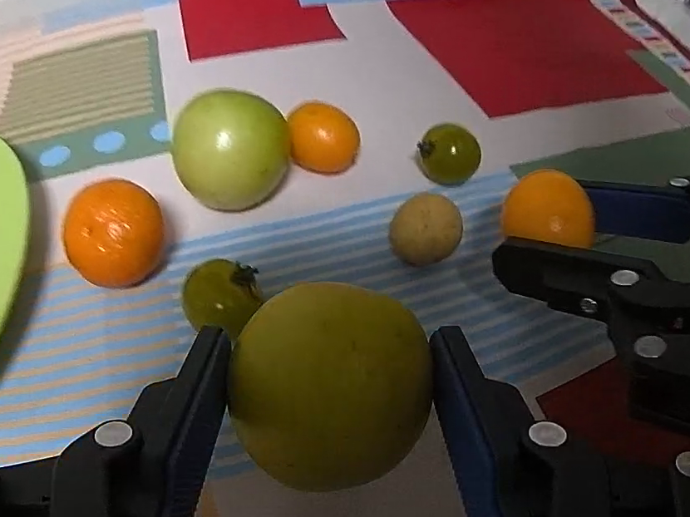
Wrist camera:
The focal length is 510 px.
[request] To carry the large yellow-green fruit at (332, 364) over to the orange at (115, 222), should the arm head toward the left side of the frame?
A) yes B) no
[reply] A
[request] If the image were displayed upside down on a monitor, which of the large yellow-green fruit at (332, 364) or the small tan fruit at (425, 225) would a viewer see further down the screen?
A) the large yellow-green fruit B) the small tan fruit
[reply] B
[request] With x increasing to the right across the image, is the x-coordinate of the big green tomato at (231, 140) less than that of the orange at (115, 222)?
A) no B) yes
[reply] A
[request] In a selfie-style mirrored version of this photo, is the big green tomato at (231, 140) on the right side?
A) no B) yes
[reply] B
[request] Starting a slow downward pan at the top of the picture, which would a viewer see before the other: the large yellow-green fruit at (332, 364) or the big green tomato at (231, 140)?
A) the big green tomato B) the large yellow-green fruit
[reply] A
